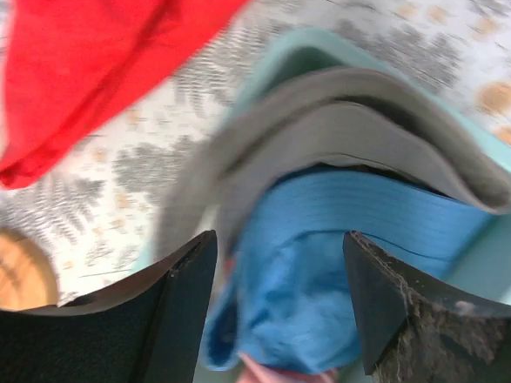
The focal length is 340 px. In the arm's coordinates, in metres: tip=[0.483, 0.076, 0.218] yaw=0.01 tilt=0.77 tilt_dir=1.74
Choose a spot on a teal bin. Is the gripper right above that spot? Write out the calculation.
Teal bin: at (506, 264)
Spot straight below the gripper: (305, 196)
Error right in the picture ≈ 0.133 m
Error up in the picture ≈ -0.035 m
Picture right, in the arm's axes = (cos(yaw), sin(yaw)) = (cos(0.01), sin(0.01)) = (1.000, 0.010)
Picture up, in the arm's axes = (-sin(yaw), cos(yaw)) = (-0.010, 1.000)
Move = error right × picture right + error up × picture up = 0.133 × (1.000, 0.010) + (-0.035) × (-0.010, 1.000) = (0.133, -0.034) m
Target = tip + move = (0.483, 0.076) + (0.133, -0.034) = (0.616, 0.042) m
Distance to move = √(0.133² + (-0.034)²) = 0.137 m
Lined up (within 0.02 m)? 0.137 ≥ 0.02, so no
